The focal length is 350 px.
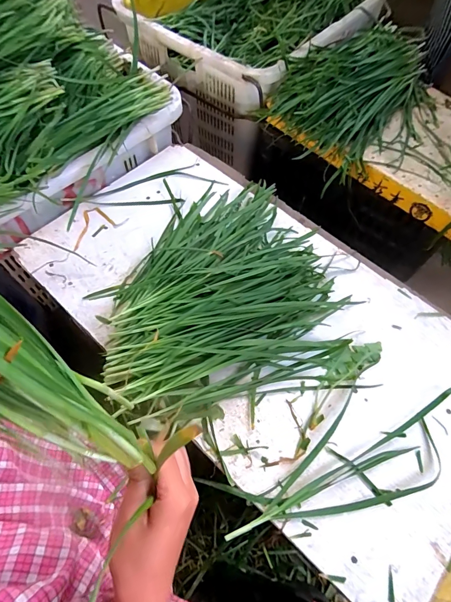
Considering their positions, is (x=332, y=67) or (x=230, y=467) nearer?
(x=230, y=467)

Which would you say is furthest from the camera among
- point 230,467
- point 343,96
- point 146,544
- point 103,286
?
point 343,96

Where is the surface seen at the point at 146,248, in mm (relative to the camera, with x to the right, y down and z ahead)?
(-129, -86, 576)

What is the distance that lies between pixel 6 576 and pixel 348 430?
1.246 feet

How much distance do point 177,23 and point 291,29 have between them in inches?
10.96

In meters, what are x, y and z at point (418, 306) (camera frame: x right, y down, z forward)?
(0.298, 0.008, 0.547)

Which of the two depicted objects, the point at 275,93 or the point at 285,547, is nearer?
the point at 285,547

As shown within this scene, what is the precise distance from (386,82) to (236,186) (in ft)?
1.283

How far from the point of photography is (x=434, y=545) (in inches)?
15.73

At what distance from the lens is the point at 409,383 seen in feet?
1.599

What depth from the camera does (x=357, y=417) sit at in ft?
1.530

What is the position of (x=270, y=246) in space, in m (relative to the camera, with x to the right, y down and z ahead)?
(0.074, -0.089, 0.580)

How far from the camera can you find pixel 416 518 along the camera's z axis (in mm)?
412

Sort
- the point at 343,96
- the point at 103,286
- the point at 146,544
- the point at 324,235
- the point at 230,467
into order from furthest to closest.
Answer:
the point at 343,96 → the point at 324,235 → the point at 103,286 → the point at 230,467 → the point at 146,544

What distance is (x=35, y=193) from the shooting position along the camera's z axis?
20.59 inches

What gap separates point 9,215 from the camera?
1.703ft

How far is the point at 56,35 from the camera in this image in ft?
2.062

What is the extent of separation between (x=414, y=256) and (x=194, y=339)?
1.906 ft

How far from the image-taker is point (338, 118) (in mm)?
689

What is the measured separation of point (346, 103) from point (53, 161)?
1.809ft

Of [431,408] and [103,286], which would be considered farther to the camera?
[103,286]

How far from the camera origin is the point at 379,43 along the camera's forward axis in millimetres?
752

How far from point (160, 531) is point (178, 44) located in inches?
34.99
